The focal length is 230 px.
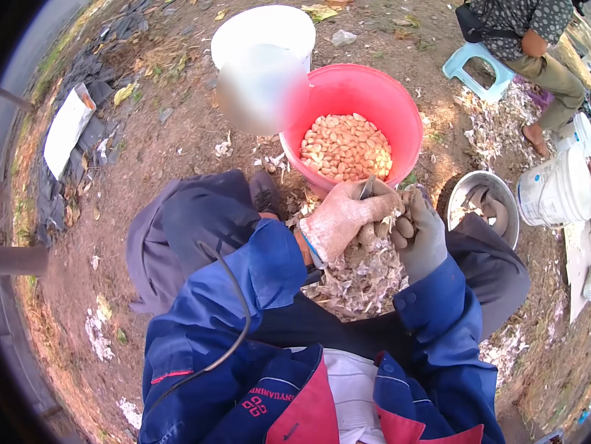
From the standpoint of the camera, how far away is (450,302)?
10.56 inches

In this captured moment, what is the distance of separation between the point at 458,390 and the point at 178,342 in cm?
40.7

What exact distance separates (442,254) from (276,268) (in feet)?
0.786

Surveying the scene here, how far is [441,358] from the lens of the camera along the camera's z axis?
0.827 feet

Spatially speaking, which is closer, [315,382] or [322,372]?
[315,382]

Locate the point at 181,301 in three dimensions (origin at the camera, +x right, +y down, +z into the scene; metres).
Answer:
(-0.178, 0.123, 0.306)

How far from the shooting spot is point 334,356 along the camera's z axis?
312 millimetres

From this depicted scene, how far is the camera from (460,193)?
67.9 cm

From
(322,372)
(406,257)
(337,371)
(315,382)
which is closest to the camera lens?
(315,382)

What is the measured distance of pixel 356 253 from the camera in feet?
1.074

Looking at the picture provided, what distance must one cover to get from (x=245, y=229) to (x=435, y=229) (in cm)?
31.0

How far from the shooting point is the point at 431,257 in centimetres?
28.8

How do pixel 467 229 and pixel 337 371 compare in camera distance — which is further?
pixel 467 229

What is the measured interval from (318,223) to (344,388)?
0.230 m

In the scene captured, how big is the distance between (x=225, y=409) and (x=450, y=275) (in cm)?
33.6

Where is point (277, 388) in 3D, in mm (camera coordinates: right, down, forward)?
(-25, 180, 198)

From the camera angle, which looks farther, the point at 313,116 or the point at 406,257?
the point at 313,116

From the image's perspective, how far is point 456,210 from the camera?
686 mm

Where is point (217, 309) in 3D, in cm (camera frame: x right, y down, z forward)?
(-11.0, 12.1, 28.9)

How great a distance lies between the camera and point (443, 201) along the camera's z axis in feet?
2.318

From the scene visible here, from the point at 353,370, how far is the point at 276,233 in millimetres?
233

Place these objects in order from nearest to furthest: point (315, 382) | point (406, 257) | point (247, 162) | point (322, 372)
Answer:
1. point (315, 382)
2. point (322, 372)
3. point (406, 257)
4. point (247, 162)

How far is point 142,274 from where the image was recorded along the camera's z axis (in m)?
0.571
